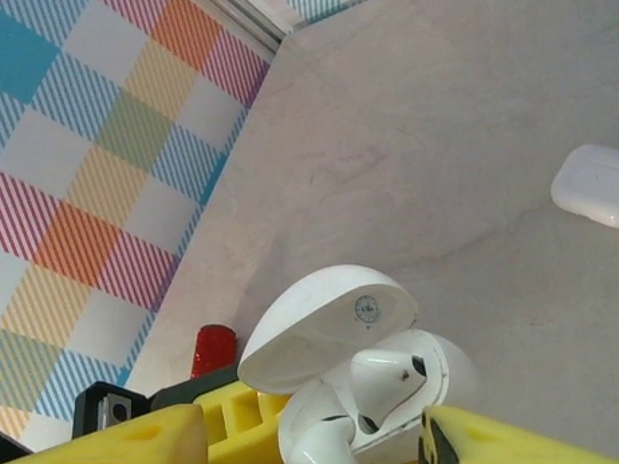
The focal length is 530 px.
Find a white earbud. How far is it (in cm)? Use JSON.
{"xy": [386, 378], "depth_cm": 10.6}
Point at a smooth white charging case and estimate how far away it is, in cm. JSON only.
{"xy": [342, 311], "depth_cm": 11.5}
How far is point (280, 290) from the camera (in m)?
0.526
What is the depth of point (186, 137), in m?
0.785
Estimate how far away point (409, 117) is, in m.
0.499
